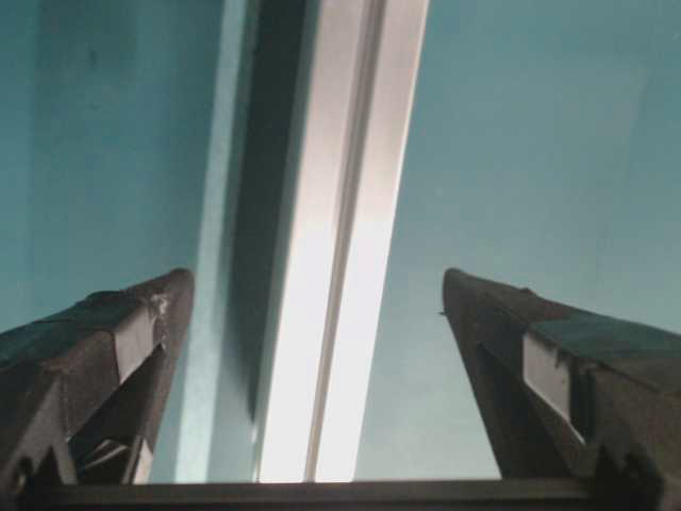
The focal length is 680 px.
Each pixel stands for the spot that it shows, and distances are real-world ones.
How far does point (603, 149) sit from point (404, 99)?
109 mm

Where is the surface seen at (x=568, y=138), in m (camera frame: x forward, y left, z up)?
(0.259, -0.092, 0.043)

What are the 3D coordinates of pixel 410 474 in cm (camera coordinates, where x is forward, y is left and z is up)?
(28.5, -3.5, -9.4)

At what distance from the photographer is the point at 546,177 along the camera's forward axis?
261 millimetres

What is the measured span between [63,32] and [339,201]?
0.381ft

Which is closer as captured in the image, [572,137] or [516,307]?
[516,307]

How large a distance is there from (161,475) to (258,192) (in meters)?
0.121

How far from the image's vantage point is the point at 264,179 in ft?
0.814

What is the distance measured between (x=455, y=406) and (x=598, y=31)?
0.156 m

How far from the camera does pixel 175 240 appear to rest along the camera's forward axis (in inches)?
9.87

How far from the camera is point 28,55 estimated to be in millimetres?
232

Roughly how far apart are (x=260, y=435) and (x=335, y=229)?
0.079m

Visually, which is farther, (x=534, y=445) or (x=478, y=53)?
(x=478, y=53)

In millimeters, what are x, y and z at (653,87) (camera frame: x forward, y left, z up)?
(258, -125, 63)

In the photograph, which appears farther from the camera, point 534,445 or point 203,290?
point 203,290

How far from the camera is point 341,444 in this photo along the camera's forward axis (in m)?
0.223

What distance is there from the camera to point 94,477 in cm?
11.1

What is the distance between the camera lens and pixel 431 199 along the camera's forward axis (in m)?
0.258

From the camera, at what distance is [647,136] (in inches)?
10.31

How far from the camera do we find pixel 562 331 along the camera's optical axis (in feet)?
0.332

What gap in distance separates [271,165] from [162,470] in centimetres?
12.9
